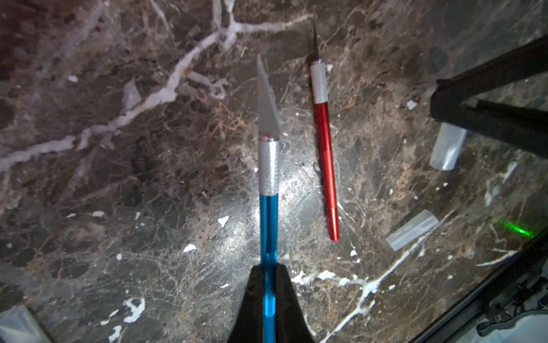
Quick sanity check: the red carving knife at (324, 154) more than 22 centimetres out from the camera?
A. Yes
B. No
B
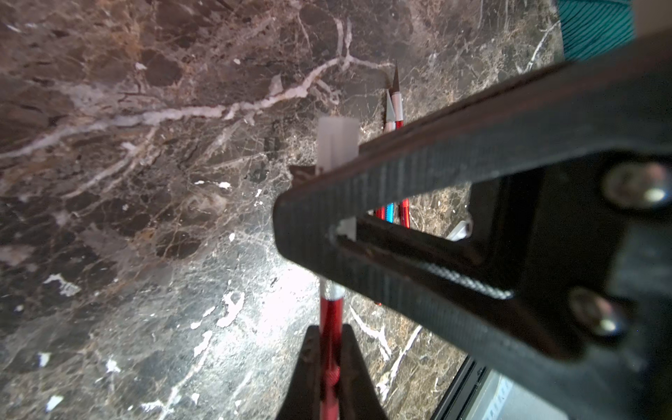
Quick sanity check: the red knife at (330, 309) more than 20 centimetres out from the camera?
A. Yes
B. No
B
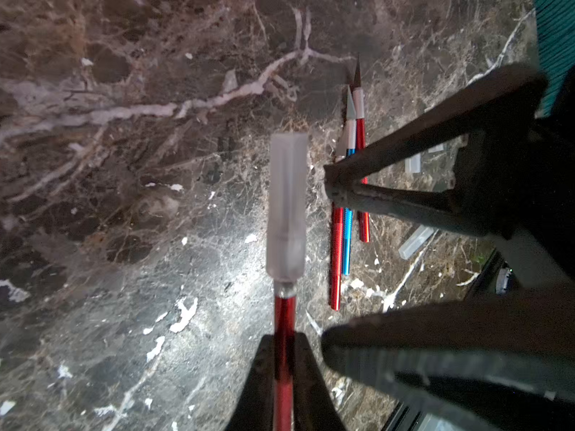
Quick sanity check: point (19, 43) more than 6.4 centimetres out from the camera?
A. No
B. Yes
B
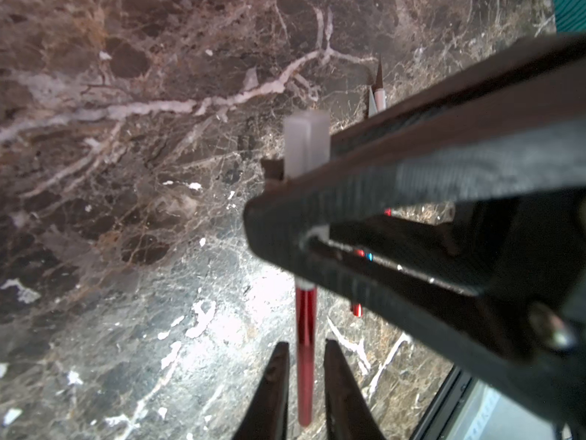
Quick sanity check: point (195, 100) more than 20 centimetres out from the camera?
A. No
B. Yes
A
